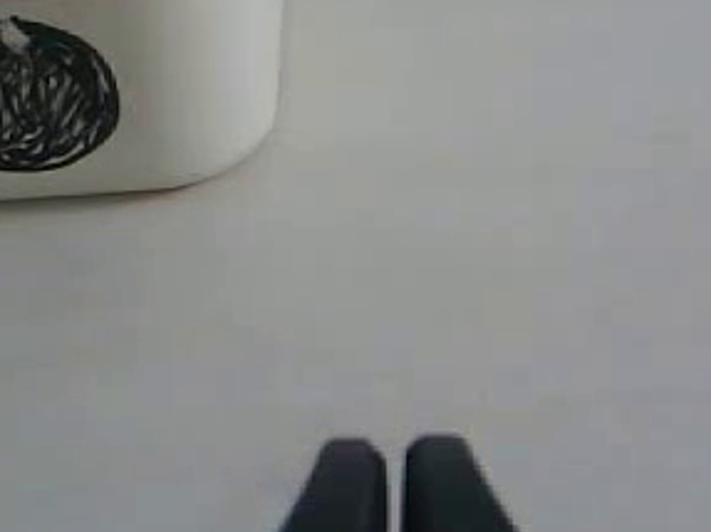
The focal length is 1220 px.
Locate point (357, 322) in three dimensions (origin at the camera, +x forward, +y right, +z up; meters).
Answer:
(0.406, 0.001, -0.019)

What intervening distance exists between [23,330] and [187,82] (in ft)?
0.341

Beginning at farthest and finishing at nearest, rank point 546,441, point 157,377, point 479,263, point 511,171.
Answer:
point 511,171
point 479,263
point 157,377
point 546,441

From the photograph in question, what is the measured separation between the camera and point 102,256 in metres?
0.447

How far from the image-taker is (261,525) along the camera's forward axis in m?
0.343

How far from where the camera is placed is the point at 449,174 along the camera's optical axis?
47.1cm

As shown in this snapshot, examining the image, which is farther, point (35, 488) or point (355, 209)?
point (355, 209)

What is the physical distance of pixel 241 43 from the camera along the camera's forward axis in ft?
1.479

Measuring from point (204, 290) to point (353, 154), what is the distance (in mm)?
96

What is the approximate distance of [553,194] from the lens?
1.493 ft

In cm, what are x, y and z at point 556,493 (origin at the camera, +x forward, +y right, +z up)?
(34.2, 5.6, -6.3)

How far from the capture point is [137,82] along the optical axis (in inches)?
17.17

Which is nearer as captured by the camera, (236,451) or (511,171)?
(236,451)

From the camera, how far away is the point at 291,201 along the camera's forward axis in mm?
464

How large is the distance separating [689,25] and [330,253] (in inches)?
8.88

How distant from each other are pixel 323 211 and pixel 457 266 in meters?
0.061

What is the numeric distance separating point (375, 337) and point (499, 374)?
1.73 inches

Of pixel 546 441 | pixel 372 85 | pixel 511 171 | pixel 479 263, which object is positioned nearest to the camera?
pixel 546 441

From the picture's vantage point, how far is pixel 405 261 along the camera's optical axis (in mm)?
430

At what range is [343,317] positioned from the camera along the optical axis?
1.342 ft

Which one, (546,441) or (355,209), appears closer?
(546,441)

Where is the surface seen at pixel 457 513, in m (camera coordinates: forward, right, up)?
(0.100, 0.008, -0.020)

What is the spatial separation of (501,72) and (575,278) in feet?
0.476
